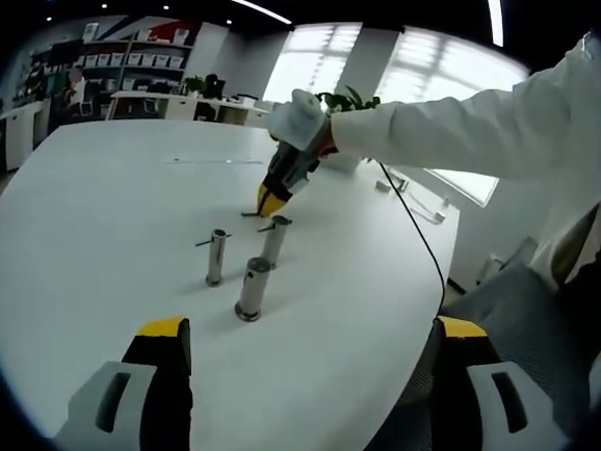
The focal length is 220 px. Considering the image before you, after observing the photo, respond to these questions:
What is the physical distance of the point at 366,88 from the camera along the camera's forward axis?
235.9 cm

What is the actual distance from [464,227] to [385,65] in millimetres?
2171

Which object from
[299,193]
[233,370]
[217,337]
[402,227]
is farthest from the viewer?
[402,227]

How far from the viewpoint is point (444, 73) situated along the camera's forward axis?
5.465 feet

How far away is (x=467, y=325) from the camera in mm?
78

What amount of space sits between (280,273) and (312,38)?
14.060ft

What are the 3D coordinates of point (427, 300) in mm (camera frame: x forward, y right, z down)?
(312, 215, 128)

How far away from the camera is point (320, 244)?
1.164 ft

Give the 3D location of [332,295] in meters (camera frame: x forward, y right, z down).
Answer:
(0.261, 0.039, 0.087)

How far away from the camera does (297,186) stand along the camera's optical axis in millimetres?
325

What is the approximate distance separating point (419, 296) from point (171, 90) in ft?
13.130

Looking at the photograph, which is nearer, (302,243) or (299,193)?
(302,243)

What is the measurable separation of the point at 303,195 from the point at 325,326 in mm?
341

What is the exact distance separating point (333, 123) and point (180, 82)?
537.4 cm

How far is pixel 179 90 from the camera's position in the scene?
282.2 centimetres

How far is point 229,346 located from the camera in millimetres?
163

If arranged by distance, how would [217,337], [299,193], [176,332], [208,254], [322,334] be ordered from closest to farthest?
[176,332] < [217,337] < [322,334] < [208,254] < [299,193]

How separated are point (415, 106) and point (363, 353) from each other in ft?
1.012

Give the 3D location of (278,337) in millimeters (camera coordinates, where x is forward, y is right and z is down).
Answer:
(188, -22, 105)

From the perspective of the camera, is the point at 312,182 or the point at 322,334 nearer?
the point at 322,334

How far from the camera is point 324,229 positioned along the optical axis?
40.6 centimetres

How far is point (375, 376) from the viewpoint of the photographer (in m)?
0.173
